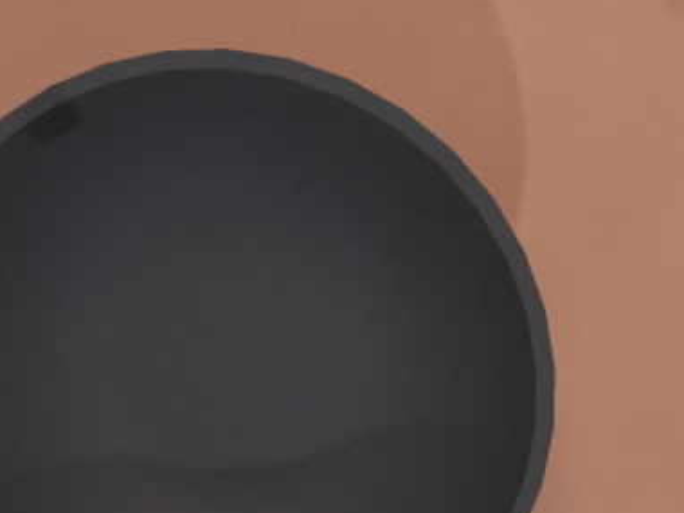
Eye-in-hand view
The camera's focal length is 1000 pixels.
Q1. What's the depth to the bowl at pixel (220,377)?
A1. Approximately 19.4 cm.

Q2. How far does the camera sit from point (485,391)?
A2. Approximately 17.8 cm.

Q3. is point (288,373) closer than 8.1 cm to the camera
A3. No.

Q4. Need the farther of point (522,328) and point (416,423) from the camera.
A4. Point (416,423).

